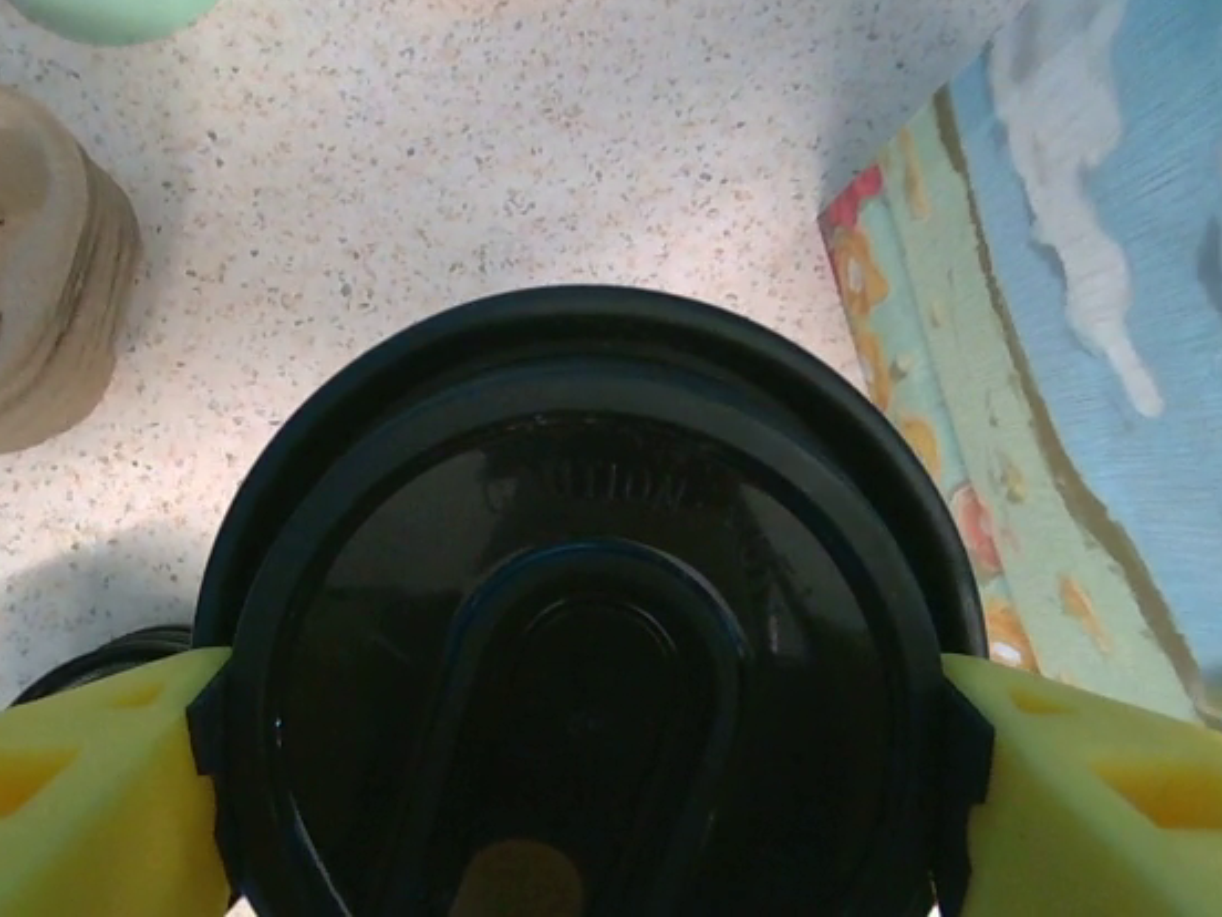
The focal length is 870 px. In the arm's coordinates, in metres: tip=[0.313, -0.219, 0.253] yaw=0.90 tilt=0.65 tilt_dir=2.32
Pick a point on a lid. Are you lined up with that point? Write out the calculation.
Lid: pixel (572, 594)
Going straight down, the gripper lands at: (580, 700)
Gap right in the image ≈ -0.002 m
Gap up in the image ≈ 0.012 m
Image right, in the arm's axes = (cos(yaw), sin(yaw)) = (cos(0.90), sin(0.90)) = (0.622, 0.783)
Image up, in the arm's axes = (-sin(yaw), cos(yaw)) = (-0.783, 0.622)
Move = gap right * image right + gap up * image up = -0.002 * (0.622, 0.783) + 0.012 * (-0.783, 0.622) = (-0.011, 0.006) m
New position = tip + move = (0.313, -0.219) + (-0.011, 0.006) = (0.302, -0.213) m
Distance to move = sqrt((-0.011)^2 + 0.006^2) = 0.013 m
Lined up (within 0.02 m)? 0.013 < 0.02, so yes
